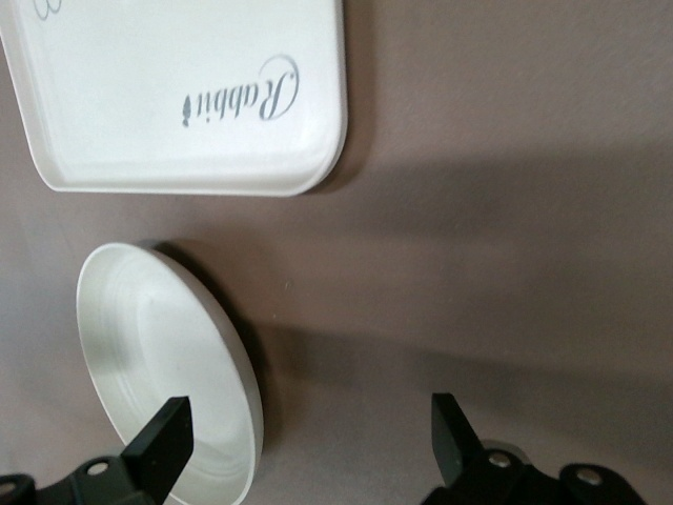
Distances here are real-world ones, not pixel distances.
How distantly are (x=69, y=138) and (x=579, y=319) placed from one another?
35.9 centimetres

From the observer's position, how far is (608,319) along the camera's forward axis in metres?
0.139

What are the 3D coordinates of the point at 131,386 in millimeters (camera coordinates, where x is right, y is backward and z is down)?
(-172, -336, 110)

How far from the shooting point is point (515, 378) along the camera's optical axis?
0.163 m

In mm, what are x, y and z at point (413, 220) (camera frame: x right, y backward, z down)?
(31, -171, -14)

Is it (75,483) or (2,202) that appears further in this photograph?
(2,202)

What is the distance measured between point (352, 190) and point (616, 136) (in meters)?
0.100

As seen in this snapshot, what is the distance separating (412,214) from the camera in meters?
0.170

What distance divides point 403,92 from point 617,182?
0.082m

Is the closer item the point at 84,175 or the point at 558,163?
the point at 558,163

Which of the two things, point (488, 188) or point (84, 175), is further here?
point (84, 175)

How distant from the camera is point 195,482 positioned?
0.303 metres

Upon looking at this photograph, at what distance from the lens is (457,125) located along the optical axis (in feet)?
0.497

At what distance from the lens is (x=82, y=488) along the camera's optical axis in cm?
9.6

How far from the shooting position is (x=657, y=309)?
131 mm

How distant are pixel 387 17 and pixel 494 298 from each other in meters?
0.117

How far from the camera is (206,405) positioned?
0.291 metres
